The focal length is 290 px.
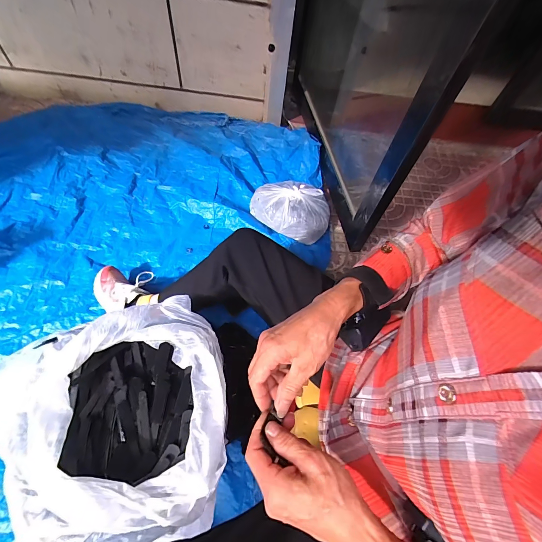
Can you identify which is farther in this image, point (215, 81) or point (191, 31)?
point (215, 81)

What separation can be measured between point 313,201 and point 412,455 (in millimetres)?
893

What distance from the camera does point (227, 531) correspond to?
331 millimetres

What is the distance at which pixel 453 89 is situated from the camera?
0.539m

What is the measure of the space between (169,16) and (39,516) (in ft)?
4.279

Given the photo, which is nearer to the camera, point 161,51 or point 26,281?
point 26,281

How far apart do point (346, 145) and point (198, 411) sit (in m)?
1.305

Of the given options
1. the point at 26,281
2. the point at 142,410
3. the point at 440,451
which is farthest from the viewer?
the point at 26,281

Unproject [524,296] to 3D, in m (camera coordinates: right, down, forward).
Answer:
(0.158, 0.016, 0.183)

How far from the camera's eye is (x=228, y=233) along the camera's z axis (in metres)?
1.015

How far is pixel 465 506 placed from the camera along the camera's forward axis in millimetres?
172

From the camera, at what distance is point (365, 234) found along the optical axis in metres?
0.856

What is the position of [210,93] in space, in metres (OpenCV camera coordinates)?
(-0.254, -0.745, 1.238)

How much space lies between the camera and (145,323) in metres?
0.451

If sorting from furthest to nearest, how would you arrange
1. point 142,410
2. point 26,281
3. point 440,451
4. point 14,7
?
point 14,7
point 26,281
point 142,410
point 440,451

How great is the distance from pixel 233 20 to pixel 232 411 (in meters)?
1.247

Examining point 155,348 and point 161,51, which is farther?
point 161,51

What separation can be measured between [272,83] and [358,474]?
4.546 ft

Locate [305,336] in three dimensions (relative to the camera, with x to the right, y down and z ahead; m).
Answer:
(0.033, 0.064, 0.288)

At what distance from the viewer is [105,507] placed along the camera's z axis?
1.139 ft

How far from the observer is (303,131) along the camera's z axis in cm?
122.2

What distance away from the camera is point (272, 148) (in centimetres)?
124.4

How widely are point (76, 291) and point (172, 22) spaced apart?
93.9 centimetres
